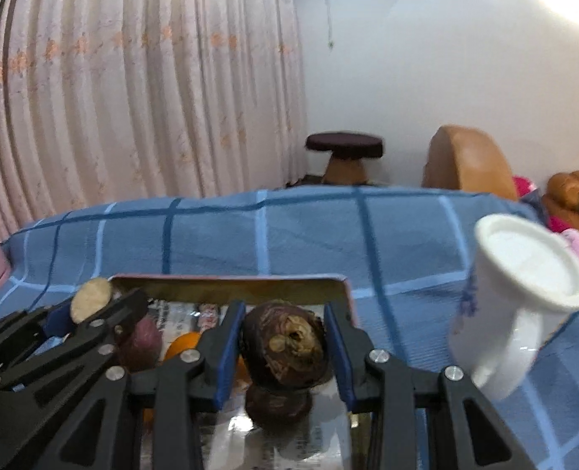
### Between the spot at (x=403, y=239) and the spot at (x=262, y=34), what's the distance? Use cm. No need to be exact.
205

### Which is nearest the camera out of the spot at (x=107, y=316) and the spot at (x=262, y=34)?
spot at (x=107, y=316)

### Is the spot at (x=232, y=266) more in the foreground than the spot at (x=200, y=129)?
yep

